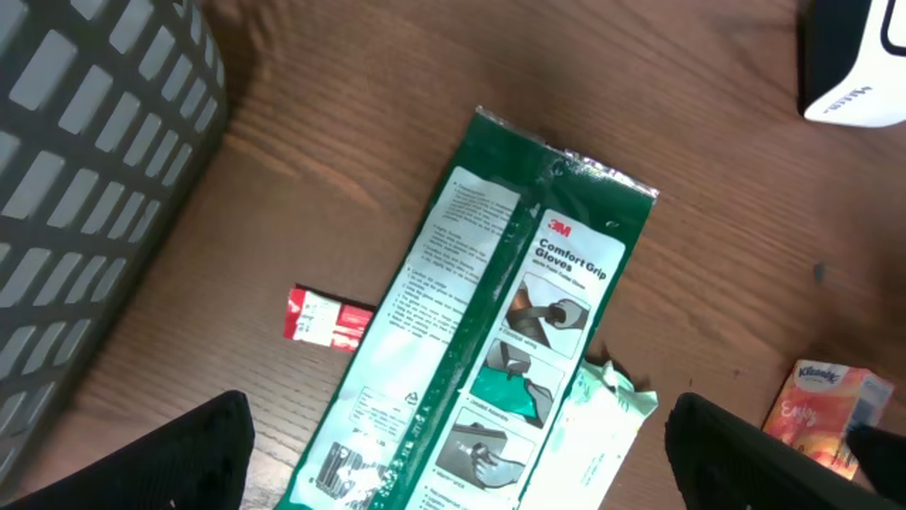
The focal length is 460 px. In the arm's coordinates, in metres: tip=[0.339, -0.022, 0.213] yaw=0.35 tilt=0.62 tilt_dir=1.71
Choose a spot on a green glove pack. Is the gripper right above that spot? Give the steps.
Green glove pack: at (482, 340)
Spot straight below the gripper: (407, 356)
Offset right in the picture: about 0.047 m
Offset up in the picture: about 0.010 m
Picture right, in the arm's axes = (cos(yaw), sin(yaw)) = (cos(0.35), sin(0.35)) = (0.939, 0.343)
Picture up, in the arm's axes = (-sin(yaw), cos(yaw)) = (-0.343, 0.939)
Move = offset right * picture right + offset up * picture up = 0.047 * (0.939, 0.343) + 0.010 * (-0.343, 0.939) = (0.041, 0.026) m
Goal = tip + move = (0.339, -0.022) + (0.041, 0.026) = (0.380, 0.004) m
Distance to move = sqrt(0.041^2 + 0.026^2) = 0.049 m
Lined up (within 0.02 m)? 0.049 >= 0.02, so no
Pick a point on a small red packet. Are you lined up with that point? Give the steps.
Small red packet: at (329, 318)
Spot straight below the gripper: (407, 356)
Offset right in the picture: about -0.052 m
Offset up in the picture: about 0.024 m
Picture right, in the arm's axes = (cos(yaw), sin(yaw)) = (cos(0.35), sin(0.35)) = (0.939, 0.343)
Picture up, in the arm's axes = (-sin(yaw), cos(yaw)) = (-0.343, 0.939)
Move = offset right * picture right + offset up * picture up = -0.052 * (0.939, 0.343) + 0.024 * (-0.343, 0.939) = (-0.057, 0.005) m
Goal = tip + move = (0.339, -0.022) + (-0.057, 0.005) = (0.282, -0.017) m
Distance to move = sqrt((-0.057)^2 + 0.005^2) = 0.057 m
Lined up (within 0.02 m)? 0.057 >= 0.02, so no
